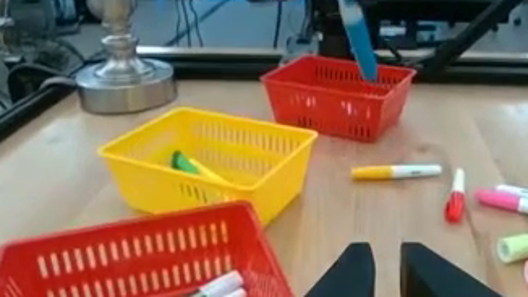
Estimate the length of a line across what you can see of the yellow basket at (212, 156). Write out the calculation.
Real span ≈ 17.1 cm
Edges: (99, 153), (305, 173)
Apparent span = √((305 − 99)² + (173 − 153)²) = 207 px
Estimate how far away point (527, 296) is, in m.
0.358
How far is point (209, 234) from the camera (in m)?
0.356
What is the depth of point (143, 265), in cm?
34.5
